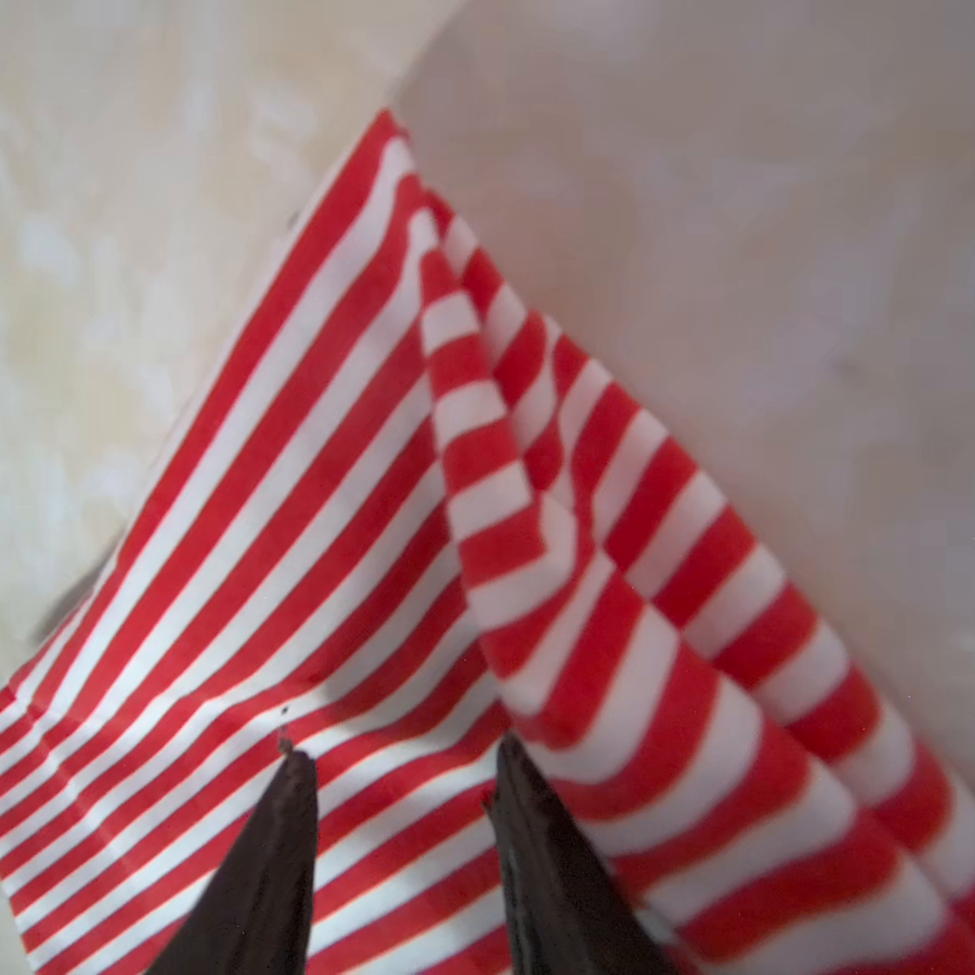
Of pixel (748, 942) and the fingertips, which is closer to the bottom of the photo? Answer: pixel (748, 942)
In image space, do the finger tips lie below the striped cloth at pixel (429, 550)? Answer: yes
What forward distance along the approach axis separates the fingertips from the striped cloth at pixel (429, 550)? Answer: 2.1 centimeters
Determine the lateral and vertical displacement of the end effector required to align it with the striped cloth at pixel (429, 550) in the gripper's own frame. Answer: 0.5 centimeters right, 3.0 centimeters up
